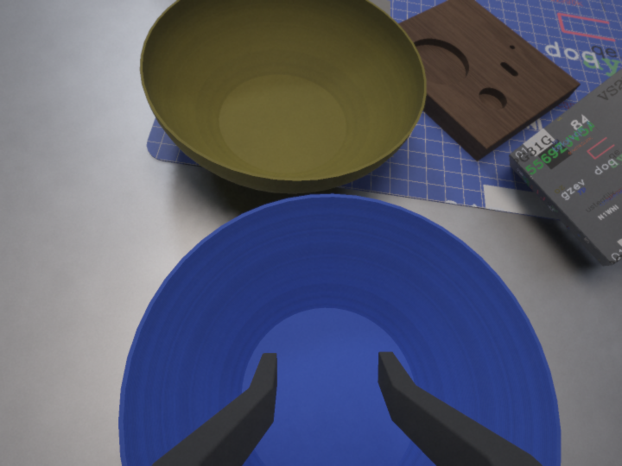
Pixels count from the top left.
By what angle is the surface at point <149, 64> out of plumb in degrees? 12
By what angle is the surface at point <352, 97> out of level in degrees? 34
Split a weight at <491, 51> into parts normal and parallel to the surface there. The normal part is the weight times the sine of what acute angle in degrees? 90
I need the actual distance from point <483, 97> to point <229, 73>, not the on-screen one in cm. 17.3
